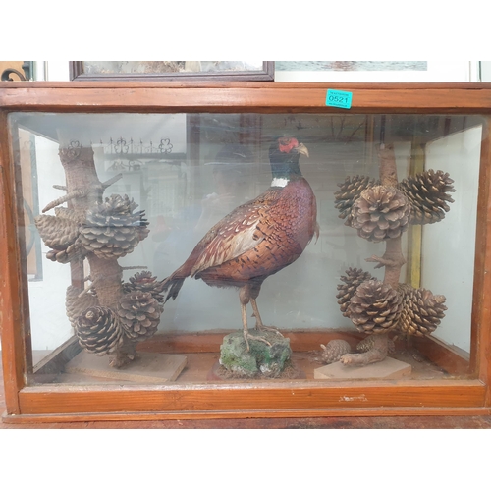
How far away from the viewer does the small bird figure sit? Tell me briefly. I'd estimate 110.0 centimetres.
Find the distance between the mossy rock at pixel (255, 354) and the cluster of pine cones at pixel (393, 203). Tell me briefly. About 43.3 centimetres apart.
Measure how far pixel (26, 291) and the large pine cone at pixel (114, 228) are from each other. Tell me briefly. About 21.4 centimetres, straight-line.
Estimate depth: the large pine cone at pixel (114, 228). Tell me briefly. Roughly 108.1 centimetres from the viewpoint.
